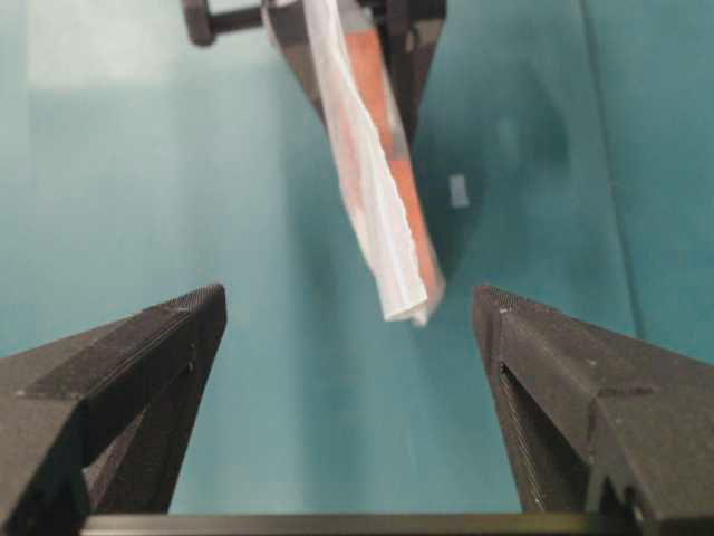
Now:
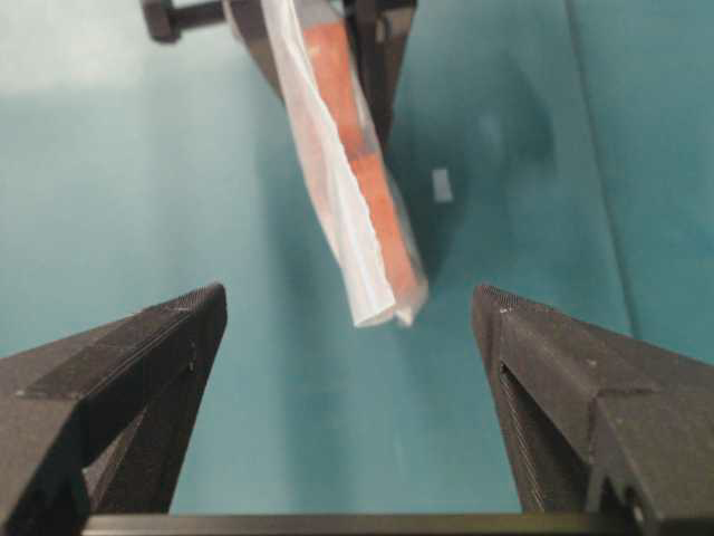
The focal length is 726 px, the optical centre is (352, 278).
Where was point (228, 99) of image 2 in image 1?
[254, 102]
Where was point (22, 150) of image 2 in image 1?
[55, 147]
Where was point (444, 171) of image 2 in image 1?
[461, 177]
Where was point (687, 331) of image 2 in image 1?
[695, 337]
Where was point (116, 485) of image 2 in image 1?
on the gripper
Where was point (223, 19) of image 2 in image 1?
[260, 26]
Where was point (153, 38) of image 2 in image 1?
[191, 41]
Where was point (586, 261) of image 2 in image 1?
[597, 267]
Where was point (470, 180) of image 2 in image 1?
[486, 186]
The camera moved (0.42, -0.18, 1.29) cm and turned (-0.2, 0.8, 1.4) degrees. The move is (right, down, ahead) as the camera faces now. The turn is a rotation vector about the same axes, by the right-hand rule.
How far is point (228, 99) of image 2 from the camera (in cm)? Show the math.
In image 1: (254, 102)
Lens distortion: small
With the camera's turn undone = (254, 102) rotated by (0.2, -0.8, -1.4) degrees = (239, 102)
Disparity in x = 239 - 228 = 11 px
Pixels from centre = 239 - 352 = -113 px
Depth = (focal length · move right - pixels from centre · move ahead) / disparity = (726 · 0.42 - (-113) · 1.29) / 11 = (304.92 - (-145.77)) / 11 = 450.69 / 11 = 41.0 cm
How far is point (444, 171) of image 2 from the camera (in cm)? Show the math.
In image 1: (461, 177)
Lens distortion: small
With the camera's turn undone = (461, 177) rotated by (0.2, -0.8, -1.4) degrees = (448, 172)
Disparity in x = 448 - 444 = 4 px, too small to triangulate
Estimated depth ≈ 39.9 cm
